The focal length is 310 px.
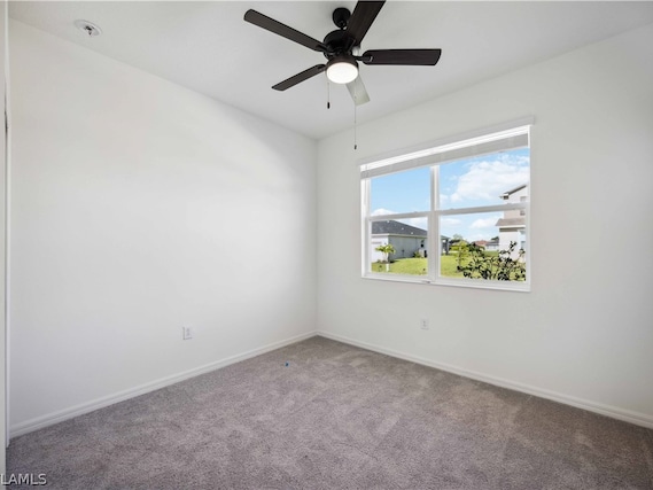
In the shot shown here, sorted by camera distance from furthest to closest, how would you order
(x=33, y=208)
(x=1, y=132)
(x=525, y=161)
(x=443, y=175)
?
(x=443, y=175) → (x=525, y=161) → (x=33, y=208) → (x=1, y=132)

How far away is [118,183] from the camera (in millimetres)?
2405

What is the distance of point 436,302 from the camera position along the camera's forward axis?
2.96 m

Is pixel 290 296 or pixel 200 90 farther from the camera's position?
pixel 290 296

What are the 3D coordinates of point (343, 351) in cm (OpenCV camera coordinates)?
(20, 120, 342)

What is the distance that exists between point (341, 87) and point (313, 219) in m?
1.72

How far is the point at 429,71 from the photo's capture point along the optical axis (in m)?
2.49

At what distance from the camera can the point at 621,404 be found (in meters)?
2.06

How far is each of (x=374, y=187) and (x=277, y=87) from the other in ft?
5.80

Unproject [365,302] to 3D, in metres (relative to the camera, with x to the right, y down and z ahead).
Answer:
(0.46, 0.67, 3.54)

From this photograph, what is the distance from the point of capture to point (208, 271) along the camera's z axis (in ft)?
9.69

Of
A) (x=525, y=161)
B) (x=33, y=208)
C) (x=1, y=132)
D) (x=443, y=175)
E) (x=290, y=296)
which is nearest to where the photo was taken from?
(x=1, y=132)

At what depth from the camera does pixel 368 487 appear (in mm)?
1526

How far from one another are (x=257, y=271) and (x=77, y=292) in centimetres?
155

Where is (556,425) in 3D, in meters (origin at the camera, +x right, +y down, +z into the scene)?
(1.53, 1.20, 2.00)

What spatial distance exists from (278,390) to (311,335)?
1447mm

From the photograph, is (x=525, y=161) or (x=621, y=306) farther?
(x=525, y=161)

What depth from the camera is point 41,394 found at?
2.06 meters

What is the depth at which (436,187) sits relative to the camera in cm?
310

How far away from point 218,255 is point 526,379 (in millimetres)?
2921

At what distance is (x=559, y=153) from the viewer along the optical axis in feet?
7.54

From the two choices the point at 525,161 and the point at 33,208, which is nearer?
the point at 33,208

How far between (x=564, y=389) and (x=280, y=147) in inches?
138
